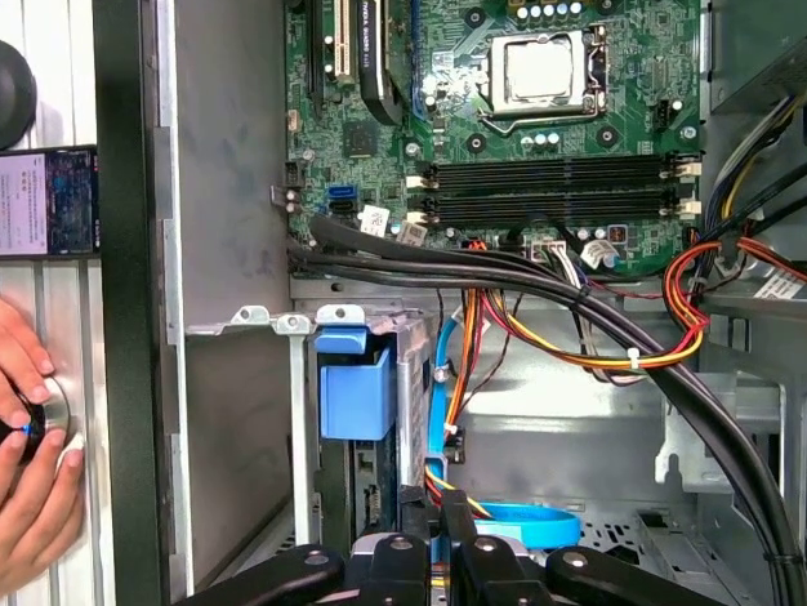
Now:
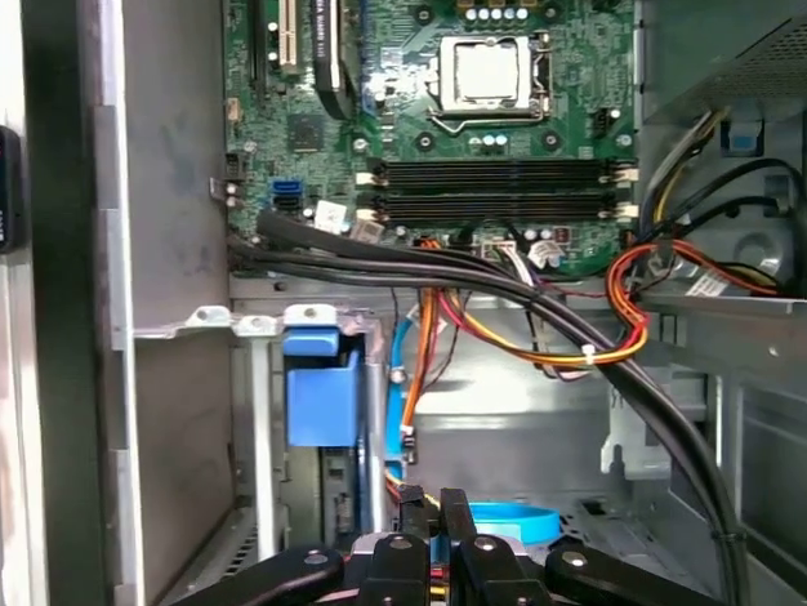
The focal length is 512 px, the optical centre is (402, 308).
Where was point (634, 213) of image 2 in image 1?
[699, 209]
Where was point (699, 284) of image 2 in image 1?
[769, 285]
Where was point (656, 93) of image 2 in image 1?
[726, 80]
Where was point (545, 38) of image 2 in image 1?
[601, 30]
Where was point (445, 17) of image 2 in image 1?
[496, 17]
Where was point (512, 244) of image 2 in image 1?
[562, 244]
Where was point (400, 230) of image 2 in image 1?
[450, 231]
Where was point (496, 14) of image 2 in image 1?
[549, 11]
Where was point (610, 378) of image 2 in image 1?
[659, 384]
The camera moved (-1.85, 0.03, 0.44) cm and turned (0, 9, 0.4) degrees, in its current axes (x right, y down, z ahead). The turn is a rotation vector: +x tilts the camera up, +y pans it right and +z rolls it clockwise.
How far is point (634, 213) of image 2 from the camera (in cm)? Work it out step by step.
Same point in image 1: (699, 209)
Lens distortion: small
Without the rotation = (699, 209) rotated by (0, -9, -0.4) degrees = (599, 215)
Shift in x = 599 - 634 = -35 px
Pixels from centre = 599 - 402 = 197 px
Depth = (focal length * move right - pixels from centre * move ahead) / shift = (512 * (-1.85) - 197 * 0.44) / (-35) = (-947.2 - 86.68) / (-35) = -1033.88 / (-35) = 29.5 cm
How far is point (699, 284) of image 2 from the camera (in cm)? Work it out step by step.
Same point in image 1: (769, 285)
Lens distortion: small
Without the rotation = (769, 285) rotated by (0, -9, -0.4) degrees = (659, 285)
Shift in x = 659 - 699 = -40 px
Pixels from centre = 659 - 402 = 257 px
Depth = (focal length * move right - pixels from centre * move ahead) / shift = (512 * (-1.85) - 257 * 0.44) / (-40) = (-947.2 - 113.08) / (-40) = -1060.28 / (-40) = 26.5 cm
